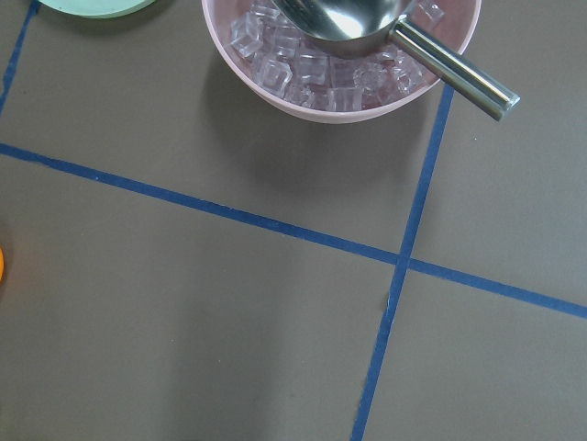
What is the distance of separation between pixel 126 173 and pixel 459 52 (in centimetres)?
29.6

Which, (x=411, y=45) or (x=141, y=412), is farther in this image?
(x=141, y=412)

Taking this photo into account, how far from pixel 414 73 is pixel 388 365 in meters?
0.245

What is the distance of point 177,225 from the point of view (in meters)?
0.384

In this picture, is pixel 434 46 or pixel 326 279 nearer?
pixel 434 46

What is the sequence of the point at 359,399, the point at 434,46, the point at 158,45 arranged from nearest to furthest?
the point at 434,46, the point at 359,399, the point at 158,45

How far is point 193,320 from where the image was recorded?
0.377 m

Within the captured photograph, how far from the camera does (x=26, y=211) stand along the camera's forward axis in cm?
38.7

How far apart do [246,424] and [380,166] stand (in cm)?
25.6

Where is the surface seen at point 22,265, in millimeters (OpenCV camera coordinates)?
(-247, 42, 383)

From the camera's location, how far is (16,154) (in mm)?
392

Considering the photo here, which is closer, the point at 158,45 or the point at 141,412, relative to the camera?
the point at 141,412

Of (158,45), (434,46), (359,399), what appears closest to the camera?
(434,46)

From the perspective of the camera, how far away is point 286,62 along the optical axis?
345mm

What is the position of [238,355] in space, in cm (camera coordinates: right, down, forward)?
(-4.9, 12.0, 37.4)

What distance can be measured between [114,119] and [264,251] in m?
0.186

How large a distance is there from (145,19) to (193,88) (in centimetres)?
8.3

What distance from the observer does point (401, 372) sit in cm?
37.0

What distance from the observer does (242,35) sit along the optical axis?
0.341 m

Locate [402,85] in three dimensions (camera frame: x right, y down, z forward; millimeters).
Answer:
(85, -105, 334)

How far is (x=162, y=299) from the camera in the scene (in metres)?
0.379

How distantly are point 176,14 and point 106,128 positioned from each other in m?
0.127

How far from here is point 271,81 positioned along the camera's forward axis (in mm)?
343
